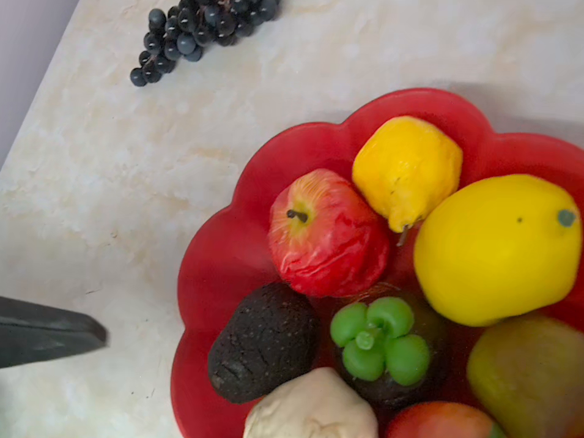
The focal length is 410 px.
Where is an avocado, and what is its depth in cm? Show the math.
Location: (263, 344)
Opposite edges: (207, 372), (315, 312)
Size in the image = sqrt((315 - 207)^2 + (372 - 312)^2) = 124 px
True size: about 7.2 cm
Depth = focal length * true size / size in the image = 410 * 7.2 / 124 = 23.8 cm
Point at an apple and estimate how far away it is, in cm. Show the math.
Location: (326, 232)
Opposite edges: (281, 277), (366, 203)
Size in the image = sqrt((366 - 281)^2 + (277 - 203)^2) = 113 px
True size: about 6.2 cm
Depth = focal length * true size / size in the image = 410 * 6.2 / 113 = 22.5 cm
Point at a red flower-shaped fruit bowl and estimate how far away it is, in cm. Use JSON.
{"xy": [227, 244], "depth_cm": 29.7}
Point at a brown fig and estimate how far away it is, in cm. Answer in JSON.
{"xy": [542, 387], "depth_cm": 16.1}
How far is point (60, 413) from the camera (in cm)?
39.8
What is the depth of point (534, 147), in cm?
20.2
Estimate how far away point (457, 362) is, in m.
0.213
